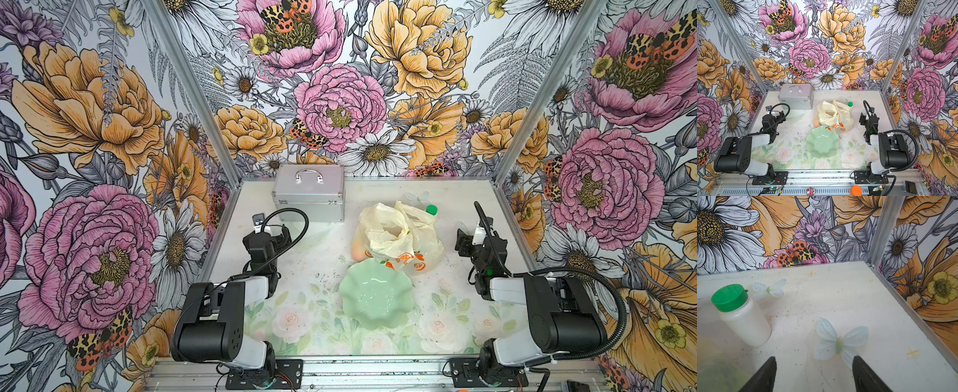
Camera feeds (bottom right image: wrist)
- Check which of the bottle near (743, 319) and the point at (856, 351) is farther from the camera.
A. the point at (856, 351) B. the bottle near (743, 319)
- A. the point at (856, 351)
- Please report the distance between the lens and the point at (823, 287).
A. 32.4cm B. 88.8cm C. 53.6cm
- A. 32.4cm
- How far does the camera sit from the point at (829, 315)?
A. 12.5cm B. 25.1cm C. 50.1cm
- B. 25.1cm
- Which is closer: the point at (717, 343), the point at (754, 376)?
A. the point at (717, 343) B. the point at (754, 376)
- B. the point at (754, 376)
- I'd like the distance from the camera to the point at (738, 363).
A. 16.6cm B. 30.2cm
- A. 16.6cm
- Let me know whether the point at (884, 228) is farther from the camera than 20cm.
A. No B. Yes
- B. Yes
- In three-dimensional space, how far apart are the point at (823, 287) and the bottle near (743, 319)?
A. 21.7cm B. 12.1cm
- A. 21.7cm
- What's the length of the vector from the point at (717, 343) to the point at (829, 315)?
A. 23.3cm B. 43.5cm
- A. 23.3cm
